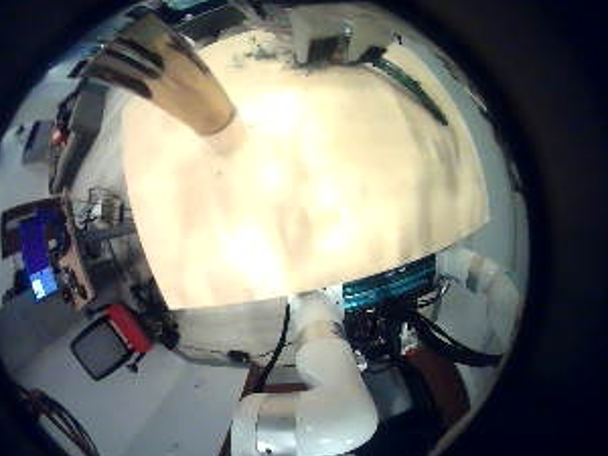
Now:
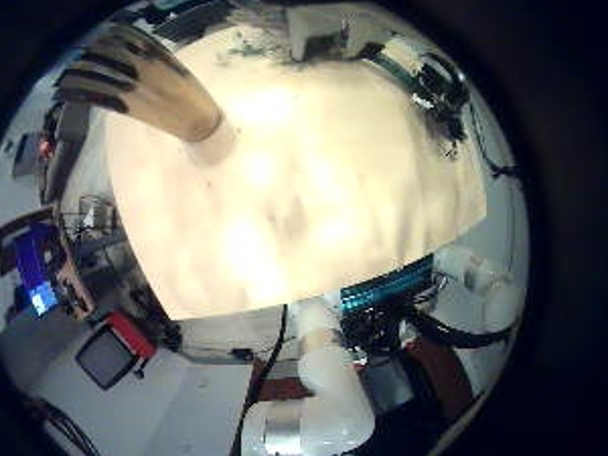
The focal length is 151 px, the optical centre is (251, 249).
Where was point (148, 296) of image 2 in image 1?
[149, 290]
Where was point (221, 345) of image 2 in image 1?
[219, 347]
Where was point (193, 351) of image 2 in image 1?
[190, 351]
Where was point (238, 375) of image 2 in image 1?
[233, 378]
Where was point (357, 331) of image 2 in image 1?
[358, 334]
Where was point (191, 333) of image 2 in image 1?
[190, 332]
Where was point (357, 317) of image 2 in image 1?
[358, 319]
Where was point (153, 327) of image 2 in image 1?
[151, 322]
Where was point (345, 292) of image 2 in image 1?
[347, 290]
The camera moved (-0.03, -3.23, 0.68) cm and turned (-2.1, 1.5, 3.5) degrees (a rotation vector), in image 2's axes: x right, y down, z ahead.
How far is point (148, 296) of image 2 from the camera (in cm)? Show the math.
Same point in image 1: (149, 290)
Lens distortion: too large to triangulate
Estimated depth ≈ 142.4 cm
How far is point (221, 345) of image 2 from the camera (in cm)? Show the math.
Same point in image 1: (219, 347)
Lens distortion: too large to triangulate
Estimated depth ≈ 141.7 cm
